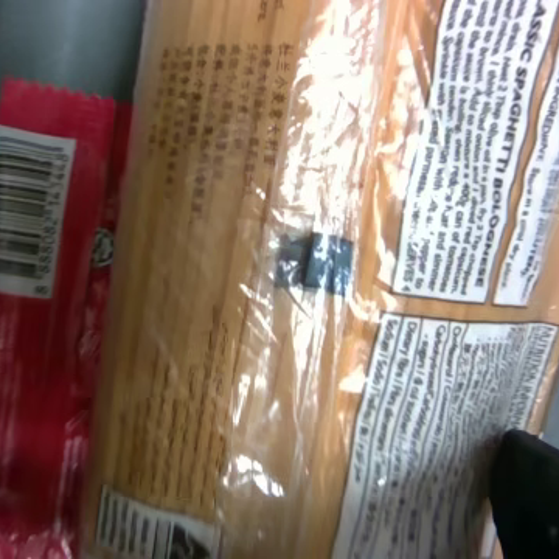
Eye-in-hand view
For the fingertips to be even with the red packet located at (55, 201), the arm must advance 0.031 metres.
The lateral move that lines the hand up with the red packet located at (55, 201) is 0.032 metres to the left.
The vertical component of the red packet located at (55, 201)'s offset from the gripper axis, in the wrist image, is 0.041 metres up.
